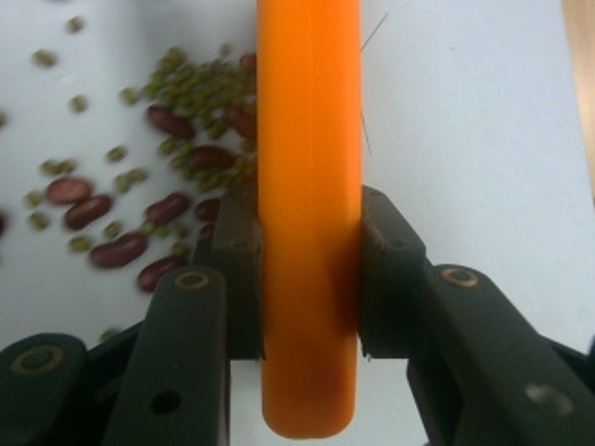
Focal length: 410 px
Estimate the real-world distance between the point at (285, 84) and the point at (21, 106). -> ~8.5 centimetres
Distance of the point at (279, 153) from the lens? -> ~7.2 centimetres
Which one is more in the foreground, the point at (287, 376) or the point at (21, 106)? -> the point at (287, 376)
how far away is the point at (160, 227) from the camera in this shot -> ~12.7 centimetres
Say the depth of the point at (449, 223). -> ~19.4 centimetres
